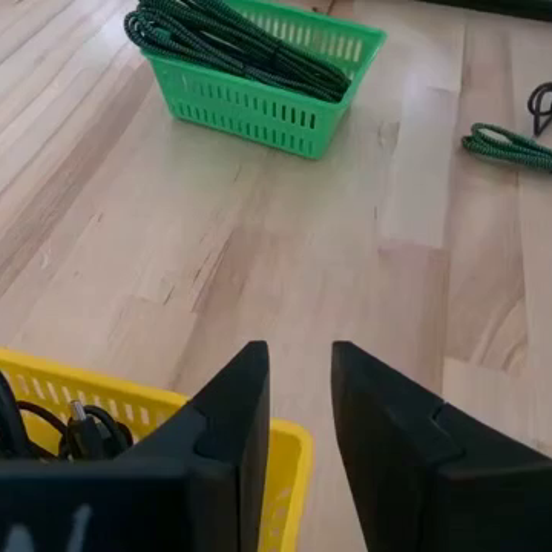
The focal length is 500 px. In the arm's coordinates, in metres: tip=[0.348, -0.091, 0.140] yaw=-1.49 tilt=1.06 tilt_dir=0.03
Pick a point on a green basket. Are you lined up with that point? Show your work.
Green basket: pixel (232, 105)
Spot straight below the gripper: (257, 536)
Error right in the image: about -0.021 m
Error up in the image: about 0.268 m
Image right, in the arm's axes = (cos(yaw), sin(yaw)) = (cos(-1.49), sin(-1.49)) = (0.081, -0.997)
Image up, in the arm's axes = (-sin(yaw), cos(yaw)) = (0.997, 0.081)
Move = error right * image right + error up * image up = -0.021 * (0.081, -0.997) + 0.268 * (0.997, 0.081) = (0.265, 0.043) m
Target = tip + move = (0.348, -0.091) + (0.265, 0.043) = (0.613, -0.048) m
Length of the move = sqrt(0.265^2 + 0.043^2) = 0.268 m
Lined up (within 0.02 m)? 0.268 >= 0.02, so no
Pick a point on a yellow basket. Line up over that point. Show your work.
Yellow basket: pixel (48, 384)
Spot straight below the gripper: (257, 536)
Error right in the image: about -0.090 m
Error up in the image: about 0.044 m
Image right, in the arm's axes = (cos(yaw), sin(yaw)) = (cos(-1.49), sin(-1.49)) = (0.081, -0.997)
Image up, in the arm's axes = (-sin(yaw), cos(yaw)) = (0.997, 0.081)
Move = error right * image right + error up * image up = -0.090 * (0.081, -0.997) + 0.044 * (0.997, 0.081) = (0.037, 0.093) m
Target = tip + move = (0.348, -0.091) + (0.037, 0.093) = (0.385, 0.002) m
Length of the move = sqrt(0.037^2 + 0.093^2) = 0.100 m
Lined up before moving (within 0.02 m)? 0.100 >= 0.02, so no
